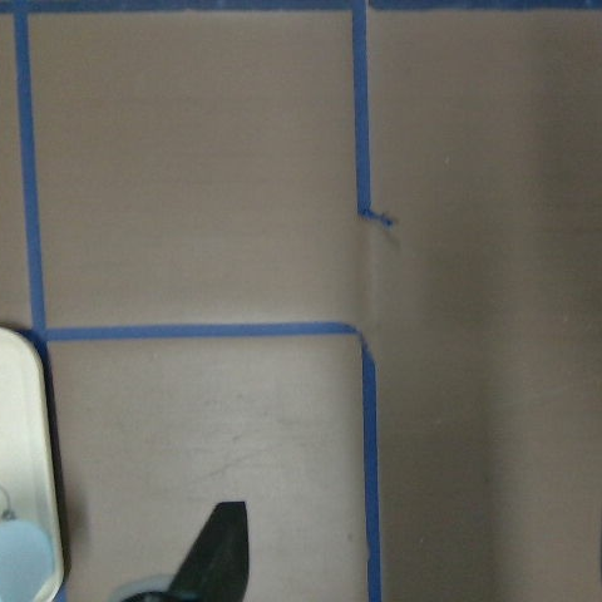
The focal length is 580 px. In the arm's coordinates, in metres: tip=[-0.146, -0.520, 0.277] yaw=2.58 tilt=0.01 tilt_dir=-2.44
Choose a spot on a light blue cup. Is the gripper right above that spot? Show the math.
Light blue cup: pixel (15, 548)
Going straight down, the gripper lands at: (400, 345)
Offset right in the image ~ -0.274 m
Offset up in the image ~ -0.134 m
Image right, in the arm's axes = (cos(yaw), sin(yaw)) = (cos(2.58), sin(2.58)) = (-0.846, 0.533)
Image up, in the arm's axes = (-sin(yaw), cos(yaw)) = (-0.533, -0.846)
Move = offset right * image right + offset up * image up = -0.274 * (-0.846, 0.533) + (-0.134) * (-0.533, -0.846) = (0.303, -0.033) m
Target = tip + move = (-0.146, -0.520) + (0.303, -0.033) = (0.157, -0.553) m
Distance to move = sqrt(0.303**2 + (-0.033)**2) = 0.305 m
Lined up (within 0.02 m)? 0.305 >= 0.02, so no
